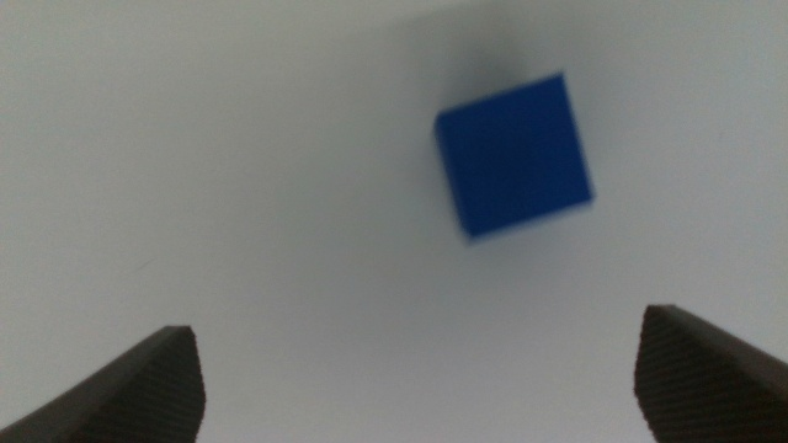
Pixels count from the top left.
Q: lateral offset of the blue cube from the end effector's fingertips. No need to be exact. I'd say 4 cm right.
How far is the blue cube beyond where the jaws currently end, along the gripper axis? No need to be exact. Close to 11 cm.
